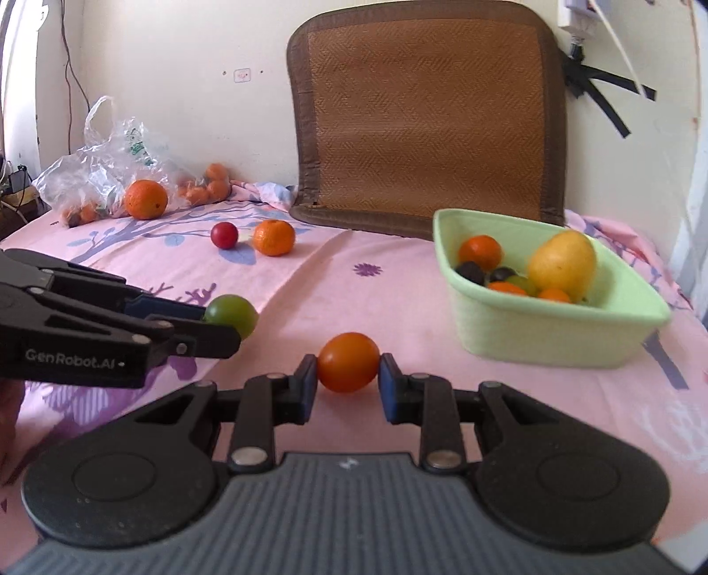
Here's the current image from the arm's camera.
**From where the camera sits, is the orange near (274, 236) closer or farther than the yellow fruit near (564, 264)?**
Farther

**Does the orange near (274, 236) measure narrower than 6 centimeters? (yes/no)**
Yes

**To be placed on the orange near (274, 236), does the light green plastic basket near (498, 326) have to go down or up in the frame?**
Up

**Benchmarked against the orange near (274, 236), is the green tomato near (227, 310) farther or closer from the viewer's standpoint?**
Closer

**Tell me whether the yellow fruit near (564, 264) is left or right of the green tomato near (227, 310) in the image.**
Right

**To reach the orange near (274, 236), does the light green plastic basket near (498, 326) need to go left or right, judging by the image?**
Left

**In camera depth, does carrying the orange near (274, 236) to the light green plastic basket near (498, 326) take it farther from the lens or closer to the lens?**
Closer

